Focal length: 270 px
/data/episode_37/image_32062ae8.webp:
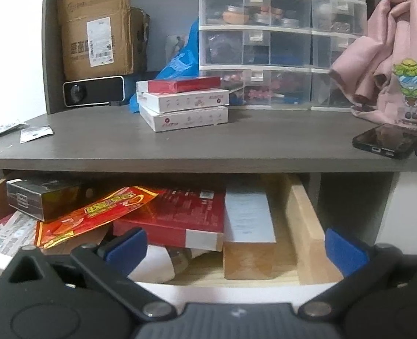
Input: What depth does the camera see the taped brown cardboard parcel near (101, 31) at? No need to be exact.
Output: 62 centimeters
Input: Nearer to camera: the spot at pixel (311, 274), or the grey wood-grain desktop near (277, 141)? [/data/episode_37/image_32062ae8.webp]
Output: the spot at pixel (311, 274)
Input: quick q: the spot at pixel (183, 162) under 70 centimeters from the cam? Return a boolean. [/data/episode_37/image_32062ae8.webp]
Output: true
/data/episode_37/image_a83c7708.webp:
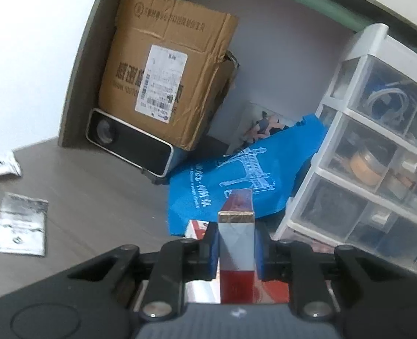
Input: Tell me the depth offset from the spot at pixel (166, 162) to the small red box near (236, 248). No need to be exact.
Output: -39 centimeters
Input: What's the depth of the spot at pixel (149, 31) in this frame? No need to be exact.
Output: 44 centimeters
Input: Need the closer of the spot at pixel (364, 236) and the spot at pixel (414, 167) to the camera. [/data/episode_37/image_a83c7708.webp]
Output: the spot at pixel (414, 167)
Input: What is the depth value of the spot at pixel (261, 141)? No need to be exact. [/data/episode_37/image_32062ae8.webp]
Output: 35 centimeters
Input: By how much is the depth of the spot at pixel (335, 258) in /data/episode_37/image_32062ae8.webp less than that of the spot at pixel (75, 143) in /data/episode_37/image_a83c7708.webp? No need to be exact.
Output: 42 centimeters
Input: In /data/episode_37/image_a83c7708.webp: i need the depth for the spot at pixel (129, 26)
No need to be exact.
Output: 45 centimeters
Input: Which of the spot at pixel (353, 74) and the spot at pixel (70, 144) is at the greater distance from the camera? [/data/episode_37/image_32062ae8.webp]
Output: the spot at pixel (353, 74)
